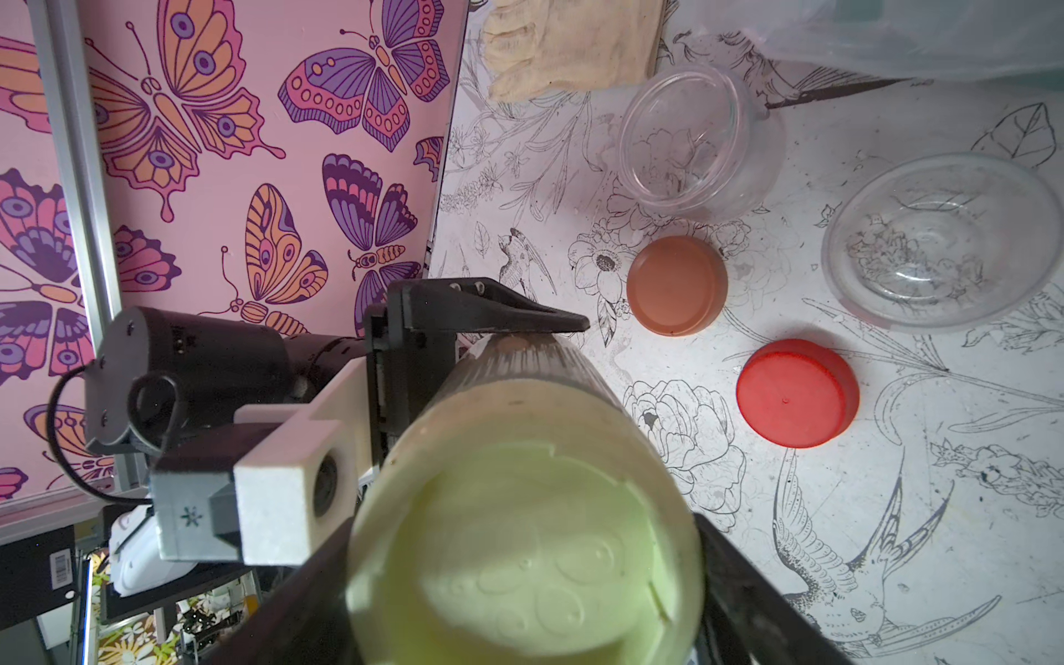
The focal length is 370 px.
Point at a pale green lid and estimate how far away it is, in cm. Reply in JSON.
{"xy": [518, 552], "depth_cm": 8.0}
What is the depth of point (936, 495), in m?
0.235
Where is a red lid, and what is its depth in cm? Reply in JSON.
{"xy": [796, 390], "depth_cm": 25.7}
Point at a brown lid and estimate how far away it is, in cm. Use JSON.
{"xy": [675, 286], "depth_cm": 32.2}
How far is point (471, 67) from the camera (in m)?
0.516
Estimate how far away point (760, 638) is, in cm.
6.7
